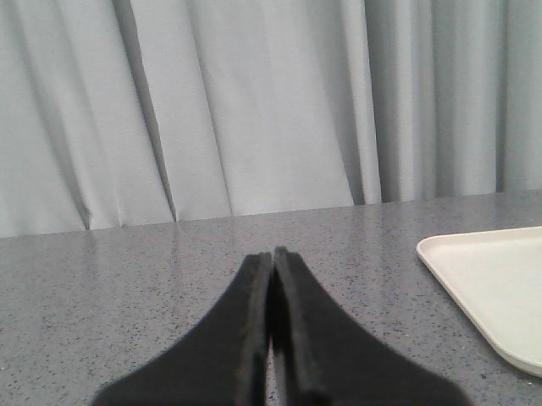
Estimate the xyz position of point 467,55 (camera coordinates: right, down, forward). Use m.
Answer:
(0.284, -0.187, 0.606)

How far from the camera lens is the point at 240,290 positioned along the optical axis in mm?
96

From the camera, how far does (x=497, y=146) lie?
25.57 inches

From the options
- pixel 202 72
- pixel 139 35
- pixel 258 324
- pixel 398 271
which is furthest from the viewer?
pixel 202 72

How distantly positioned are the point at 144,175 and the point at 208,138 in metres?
0.115

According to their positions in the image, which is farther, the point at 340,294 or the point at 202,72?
the point at 202,72

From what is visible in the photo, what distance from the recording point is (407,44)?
602 millimetres

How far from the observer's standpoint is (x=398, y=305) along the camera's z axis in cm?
34.3

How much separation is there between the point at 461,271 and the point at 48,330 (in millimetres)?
373

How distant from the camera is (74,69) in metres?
0.607

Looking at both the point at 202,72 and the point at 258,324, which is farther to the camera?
the point at 202,72

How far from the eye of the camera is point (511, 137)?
2.144ft

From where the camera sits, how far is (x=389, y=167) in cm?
66.5

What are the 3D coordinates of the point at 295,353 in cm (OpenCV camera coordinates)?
(0.4, 3.0, 7.3)

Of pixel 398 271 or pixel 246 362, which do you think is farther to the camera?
pixel 398 271

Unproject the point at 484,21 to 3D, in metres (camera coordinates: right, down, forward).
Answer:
(0.296, -0.226, 0.582)

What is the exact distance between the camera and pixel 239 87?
628 mm

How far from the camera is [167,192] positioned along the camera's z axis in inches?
25.67

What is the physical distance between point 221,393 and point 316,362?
0.016 m

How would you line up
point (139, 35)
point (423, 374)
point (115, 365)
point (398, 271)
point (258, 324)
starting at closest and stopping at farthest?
1. point (423, 374)
2. point (258, 324)
3. point (115, 365)
4. point (398, 271)
5. point (139, 35)

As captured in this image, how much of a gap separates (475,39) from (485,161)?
0.590 ft

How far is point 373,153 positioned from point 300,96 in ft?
0.475

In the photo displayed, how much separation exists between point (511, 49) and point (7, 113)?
756 mm
